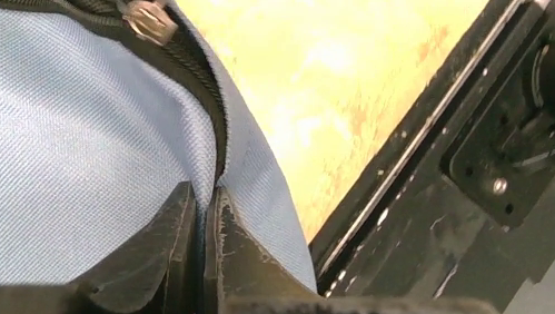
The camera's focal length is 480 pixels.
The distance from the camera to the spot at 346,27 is 0.282m.
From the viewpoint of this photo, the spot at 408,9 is 0.295m away.
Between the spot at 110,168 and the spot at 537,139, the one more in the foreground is the spot at 110,168.
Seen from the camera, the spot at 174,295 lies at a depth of 0.078m.
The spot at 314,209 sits 0.290m from the camera.
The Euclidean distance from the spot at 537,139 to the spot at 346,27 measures 0.147m.
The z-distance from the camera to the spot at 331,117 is 0.286m.
